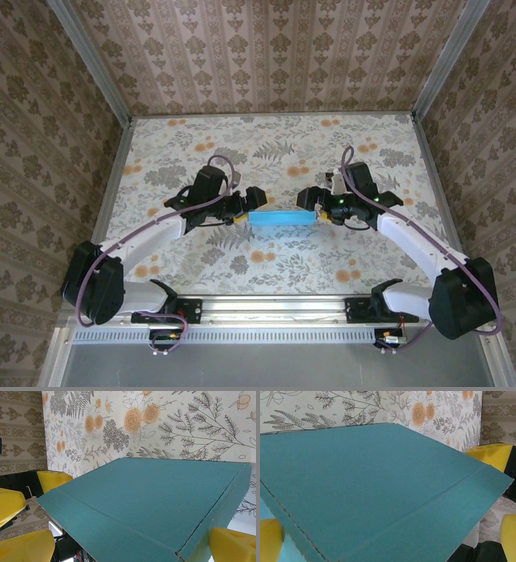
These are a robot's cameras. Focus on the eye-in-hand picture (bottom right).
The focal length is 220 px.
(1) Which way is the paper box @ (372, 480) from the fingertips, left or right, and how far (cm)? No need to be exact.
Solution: left: 1 cm
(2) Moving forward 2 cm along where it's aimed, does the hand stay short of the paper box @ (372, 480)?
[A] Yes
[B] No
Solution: [A]
